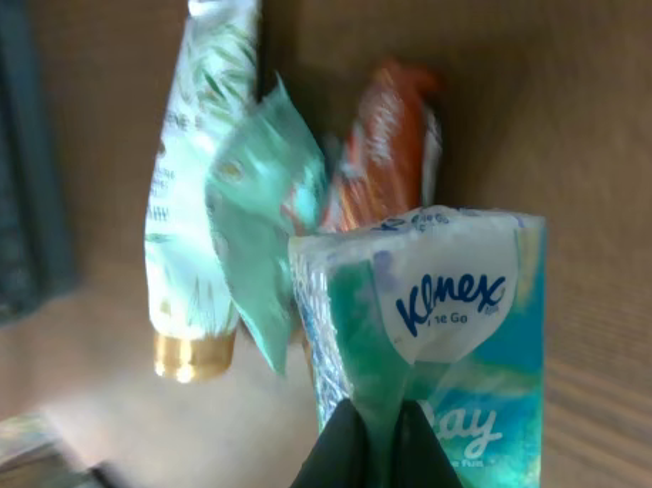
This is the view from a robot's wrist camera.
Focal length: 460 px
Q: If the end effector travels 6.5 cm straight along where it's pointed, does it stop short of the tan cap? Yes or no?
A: yes
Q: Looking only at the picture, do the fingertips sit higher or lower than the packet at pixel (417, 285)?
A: The fingertips are lower in the picture.
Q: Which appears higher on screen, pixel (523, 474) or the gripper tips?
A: The gripper tips are higher in the 2D image.
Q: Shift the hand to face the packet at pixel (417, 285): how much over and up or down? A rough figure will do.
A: The offset is 1 cm to the right and 3 cm up.
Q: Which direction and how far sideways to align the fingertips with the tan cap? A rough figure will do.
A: Best guess: 11 cm to the left.
